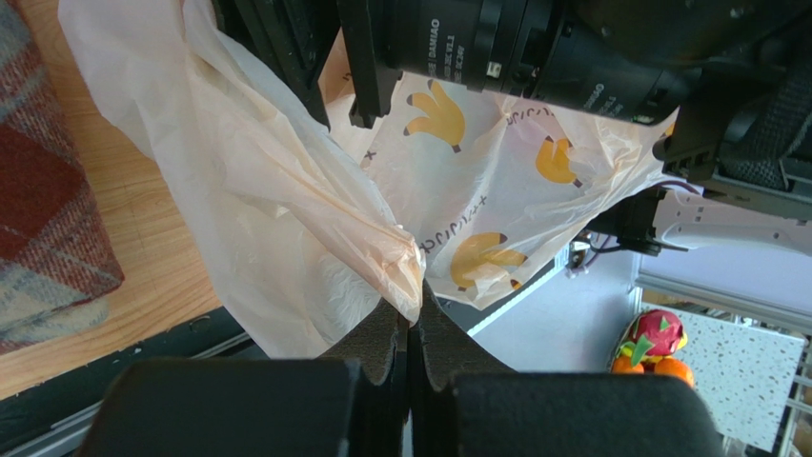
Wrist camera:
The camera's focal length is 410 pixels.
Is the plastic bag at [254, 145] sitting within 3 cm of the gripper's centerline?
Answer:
No
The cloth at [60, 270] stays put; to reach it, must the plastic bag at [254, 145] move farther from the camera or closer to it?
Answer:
Farther
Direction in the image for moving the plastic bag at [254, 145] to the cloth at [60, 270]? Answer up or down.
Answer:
Down
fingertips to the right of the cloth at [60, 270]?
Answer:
Yes
